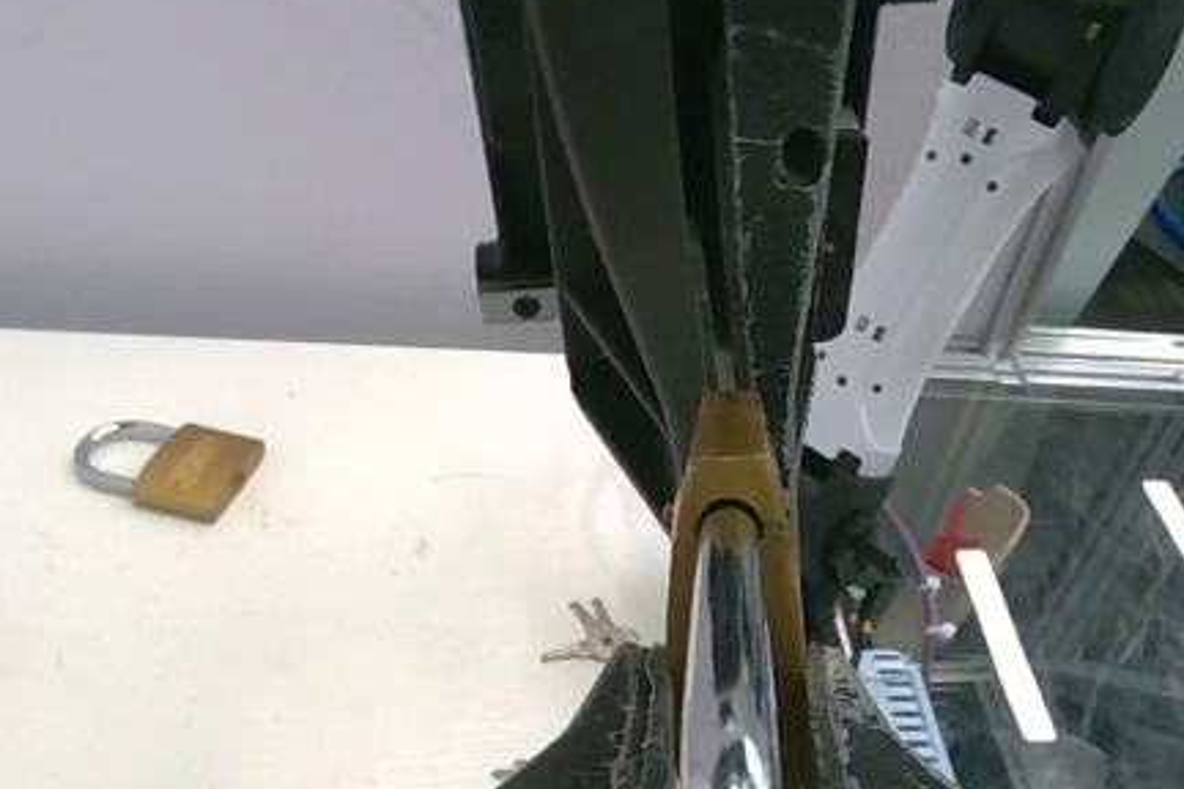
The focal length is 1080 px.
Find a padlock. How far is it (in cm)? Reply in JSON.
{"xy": [201, 464], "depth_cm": 64.8}
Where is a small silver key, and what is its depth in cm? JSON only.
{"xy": [596, 628], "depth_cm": 63.1}
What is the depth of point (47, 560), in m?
0.60
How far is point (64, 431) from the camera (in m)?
0.67
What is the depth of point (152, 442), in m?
0.67
